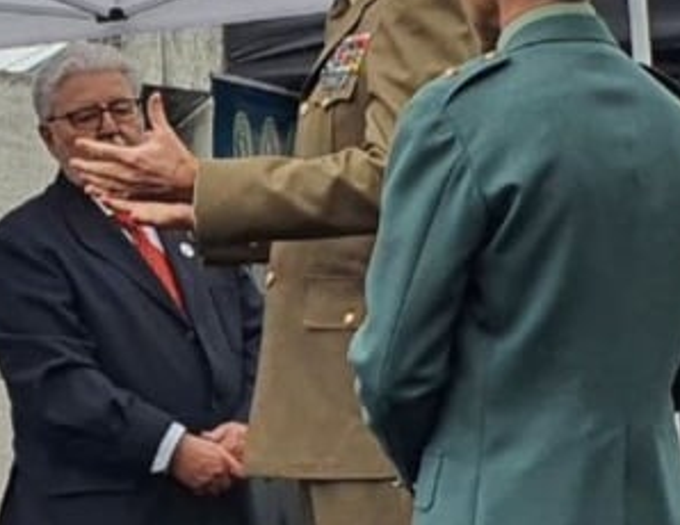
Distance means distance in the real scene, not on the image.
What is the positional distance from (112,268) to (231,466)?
51cm

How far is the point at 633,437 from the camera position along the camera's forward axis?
9.48ft

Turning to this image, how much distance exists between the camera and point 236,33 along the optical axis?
870 centimetres

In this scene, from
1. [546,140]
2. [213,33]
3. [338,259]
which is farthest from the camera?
[213,33]

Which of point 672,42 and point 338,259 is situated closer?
point 338,259

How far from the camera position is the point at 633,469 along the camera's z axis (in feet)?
9.47

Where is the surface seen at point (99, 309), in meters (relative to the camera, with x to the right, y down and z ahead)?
(-0.50, 0.10, 4.58)

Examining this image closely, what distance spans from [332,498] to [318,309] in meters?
0.30

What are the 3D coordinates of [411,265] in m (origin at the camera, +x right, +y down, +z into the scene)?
(0.09, 0.00, 2.82)

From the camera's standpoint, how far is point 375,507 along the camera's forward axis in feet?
11.3

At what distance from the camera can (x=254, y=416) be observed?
11.9 feet

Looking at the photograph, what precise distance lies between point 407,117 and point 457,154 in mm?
110

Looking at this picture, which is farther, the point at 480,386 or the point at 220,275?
the point at 220,275

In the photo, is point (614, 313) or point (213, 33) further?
point (213, 33)

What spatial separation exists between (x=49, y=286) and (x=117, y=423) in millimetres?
348

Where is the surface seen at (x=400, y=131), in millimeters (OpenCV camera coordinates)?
(79, -171, 2885)

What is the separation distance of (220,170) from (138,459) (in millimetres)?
1262

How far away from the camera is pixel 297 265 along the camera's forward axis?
3.58m

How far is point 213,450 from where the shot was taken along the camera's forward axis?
442 cm

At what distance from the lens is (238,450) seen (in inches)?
177

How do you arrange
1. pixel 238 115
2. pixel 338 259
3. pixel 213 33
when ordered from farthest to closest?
1. pixel 213 33
2. pixel 238 115
3. pixel 338 259

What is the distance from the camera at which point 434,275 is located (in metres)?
2.80

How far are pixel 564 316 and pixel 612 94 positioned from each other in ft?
1.01
